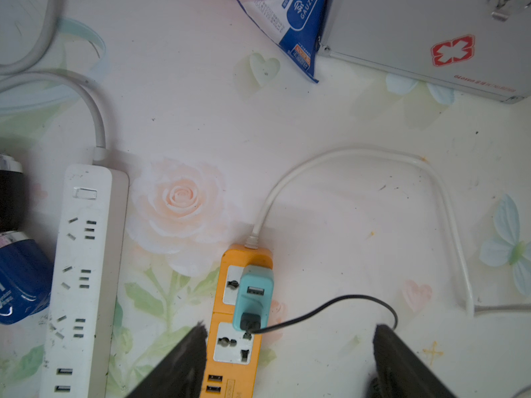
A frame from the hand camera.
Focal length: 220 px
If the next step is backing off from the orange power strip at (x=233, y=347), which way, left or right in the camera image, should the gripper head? right
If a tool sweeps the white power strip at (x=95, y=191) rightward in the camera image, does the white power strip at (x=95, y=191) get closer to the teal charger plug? yes
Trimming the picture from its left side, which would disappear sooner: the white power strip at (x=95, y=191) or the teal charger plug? the white power strip
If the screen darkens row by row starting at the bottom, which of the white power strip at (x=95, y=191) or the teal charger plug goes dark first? the teal charger plug
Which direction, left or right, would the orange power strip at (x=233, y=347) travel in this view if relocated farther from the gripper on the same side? left
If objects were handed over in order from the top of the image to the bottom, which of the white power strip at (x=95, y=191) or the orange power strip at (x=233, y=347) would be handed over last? the orange power strip
